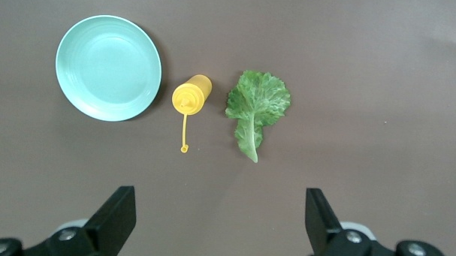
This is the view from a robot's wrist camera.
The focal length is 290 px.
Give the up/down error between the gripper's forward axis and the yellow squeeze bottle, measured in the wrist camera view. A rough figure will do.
In the wrist view, the vertical jog that puts the tool tip in line with the yellow squeeze bottle is 17 mm up.
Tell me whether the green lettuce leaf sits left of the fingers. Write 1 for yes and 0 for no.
0
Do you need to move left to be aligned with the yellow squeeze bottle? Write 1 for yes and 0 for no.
1
